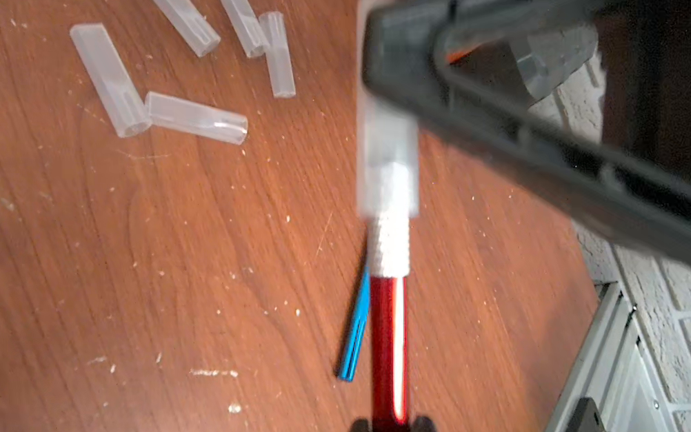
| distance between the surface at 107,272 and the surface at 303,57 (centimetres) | 14.8 |
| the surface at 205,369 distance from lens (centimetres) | 19.2 |
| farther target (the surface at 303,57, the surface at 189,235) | surface at 303,57 |
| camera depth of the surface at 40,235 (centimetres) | 16.4 |
